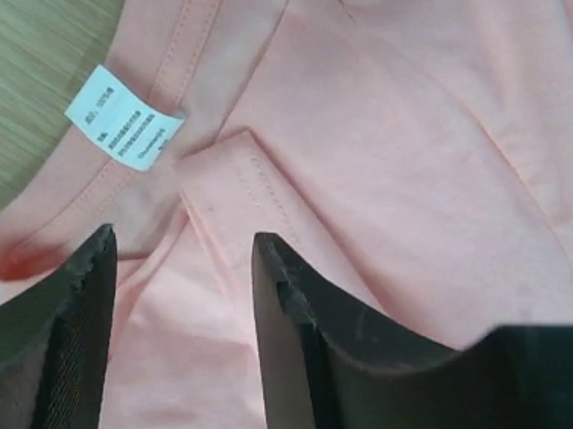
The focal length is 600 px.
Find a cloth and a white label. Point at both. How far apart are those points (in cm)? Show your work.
Cloth: at (418, 93), depth: about 19.6 cm
White label: at (111, 116), depth: about 19.9 cm
Difference across the image: about 10.2 cm
Depth difference = 19.9 - 19.6 = 0.3 cm
Straight-line distance = sqrt(difference across the image^2 + depth difference^2) = sqrt(10.2^2 + 0.3^2) = 10.2 cm
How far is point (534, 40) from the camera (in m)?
0.18
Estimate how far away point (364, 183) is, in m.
0.21
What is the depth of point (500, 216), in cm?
21.5
